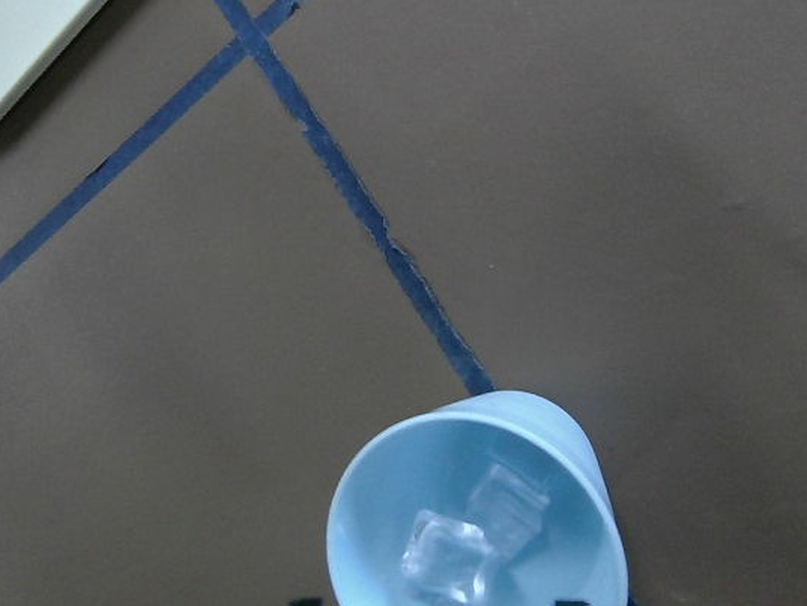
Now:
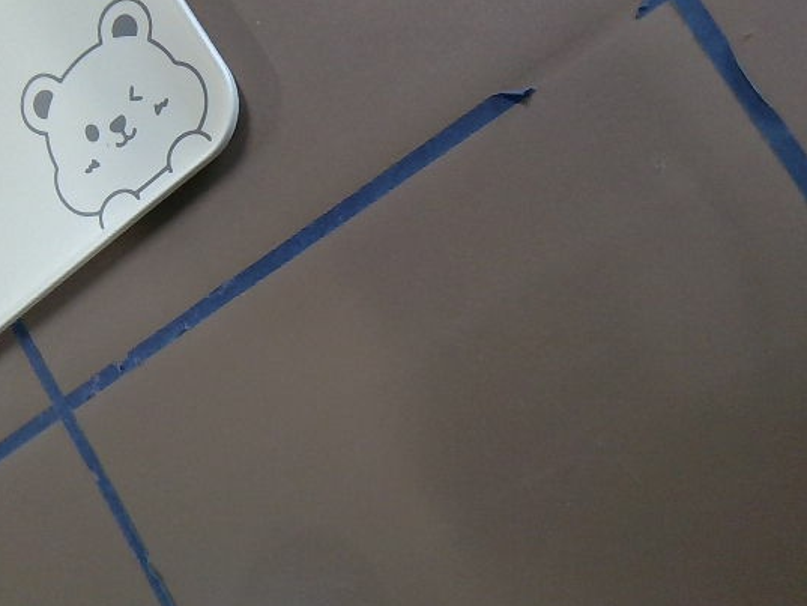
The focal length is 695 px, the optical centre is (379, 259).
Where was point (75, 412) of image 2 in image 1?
[270, 40]
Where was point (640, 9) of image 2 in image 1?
out of view
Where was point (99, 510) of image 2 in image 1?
[310, 175]
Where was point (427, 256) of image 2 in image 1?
out of view
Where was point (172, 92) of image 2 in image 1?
out of view
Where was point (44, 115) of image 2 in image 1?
out of view
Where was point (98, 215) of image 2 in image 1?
out of view
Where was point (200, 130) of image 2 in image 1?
out of view
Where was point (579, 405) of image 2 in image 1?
out of view
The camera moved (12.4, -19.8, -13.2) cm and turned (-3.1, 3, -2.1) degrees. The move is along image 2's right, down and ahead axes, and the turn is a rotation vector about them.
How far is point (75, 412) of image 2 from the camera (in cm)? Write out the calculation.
In image 1: (270, 40)
Lens distortion: small
Corrected for the turn = (270, 40) rotated by (3.1, -3, 2.1) degrees = (239, -9)
Shift in y = -9 − 412 = -421 px
Pixels from centre = -9 − 259 = -268 px
Depth = (focal length × move down − pixels from centre × move ahead) ÷ shift = (695 × (-19.8) − (-268) × (-13.2)) ÷ (-421) = (-13761 − 3537.6) ÷ (-421) = -17298.6 ÷ (-421) = 41.1 cm
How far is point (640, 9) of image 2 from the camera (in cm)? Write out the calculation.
In image 1: out of view, so can't triangulate
Depth by eye ≈ 30.6 cm
